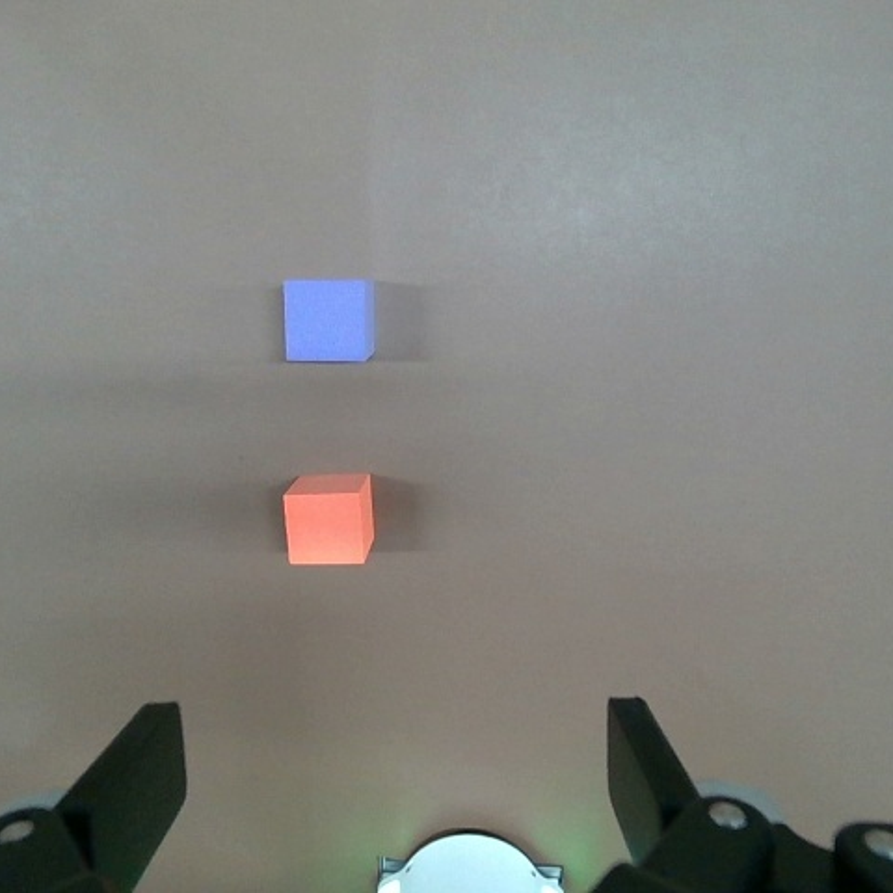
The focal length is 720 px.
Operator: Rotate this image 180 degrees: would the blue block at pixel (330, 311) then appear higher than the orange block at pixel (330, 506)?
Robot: no
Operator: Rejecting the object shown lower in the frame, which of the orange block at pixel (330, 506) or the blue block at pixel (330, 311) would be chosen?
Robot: the blue block
